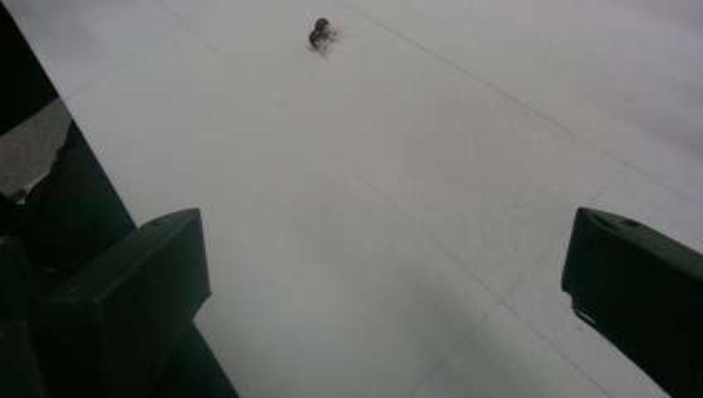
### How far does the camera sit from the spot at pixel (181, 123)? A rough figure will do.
23 centimeters

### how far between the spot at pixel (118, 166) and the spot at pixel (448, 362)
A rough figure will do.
22 centimeters

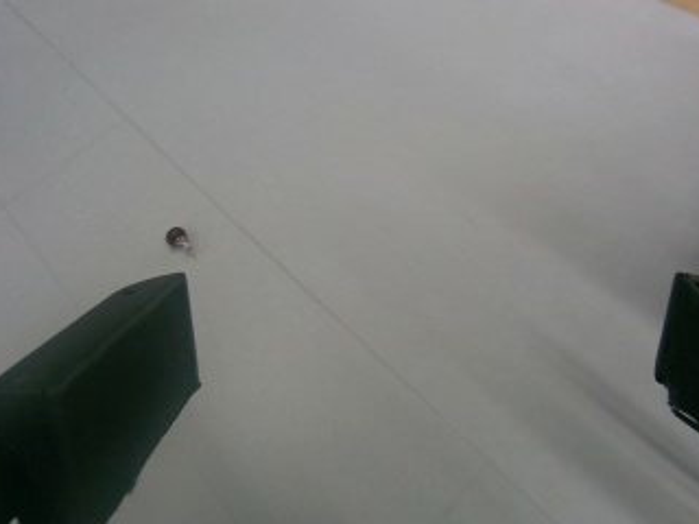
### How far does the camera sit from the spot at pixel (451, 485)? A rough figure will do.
20 centimeters

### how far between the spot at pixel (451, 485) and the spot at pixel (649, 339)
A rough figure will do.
11 centimeters

